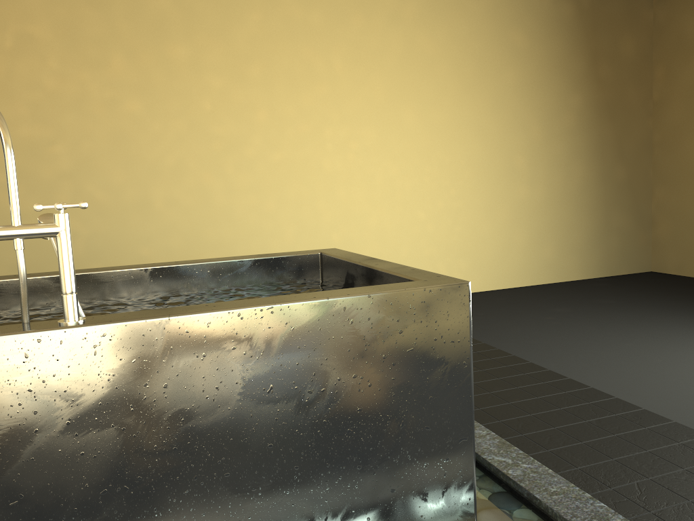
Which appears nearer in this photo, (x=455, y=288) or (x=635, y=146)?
(x=455, y=288)

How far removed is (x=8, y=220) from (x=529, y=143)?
4.29m

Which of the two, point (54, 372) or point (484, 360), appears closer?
point (54, 372)

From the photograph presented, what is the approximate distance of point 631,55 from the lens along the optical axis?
5804 millimetres

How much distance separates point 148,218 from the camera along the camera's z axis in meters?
4.43

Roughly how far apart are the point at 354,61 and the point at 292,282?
302 centimetres

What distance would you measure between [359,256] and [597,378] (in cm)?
157

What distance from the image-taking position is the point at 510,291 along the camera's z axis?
5.40 m

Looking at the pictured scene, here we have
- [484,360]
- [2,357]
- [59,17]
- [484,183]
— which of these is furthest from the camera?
[484,183]

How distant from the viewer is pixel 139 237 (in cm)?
442

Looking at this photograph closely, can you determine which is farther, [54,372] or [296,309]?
[296,309]

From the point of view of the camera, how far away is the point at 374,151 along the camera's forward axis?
4.99 metres

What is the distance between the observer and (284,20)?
15.2 feet

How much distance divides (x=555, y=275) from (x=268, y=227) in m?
2.81

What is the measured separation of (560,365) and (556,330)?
2.58 feet

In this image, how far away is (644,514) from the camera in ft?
5.82

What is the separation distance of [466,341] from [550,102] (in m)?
4.60

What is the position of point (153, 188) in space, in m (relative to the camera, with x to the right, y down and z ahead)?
(-1.42, -0.46, 4.43)

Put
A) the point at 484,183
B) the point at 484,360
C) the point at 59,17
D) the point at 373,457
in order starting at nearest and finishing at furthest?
the point at 373,457 → the point at 484,360 → the point at 59,17 → the point at 484,183

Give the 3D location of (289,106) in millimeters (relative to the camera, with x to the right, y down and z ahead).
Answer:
(-449, -1133, 4716)

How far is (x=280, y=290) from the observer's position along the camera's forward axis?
87.6 inches

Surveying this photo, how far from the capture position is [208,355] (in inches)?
51.3

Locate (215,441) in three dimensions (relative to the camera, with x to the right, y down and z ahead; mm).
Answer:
(-290, 418, 1324)
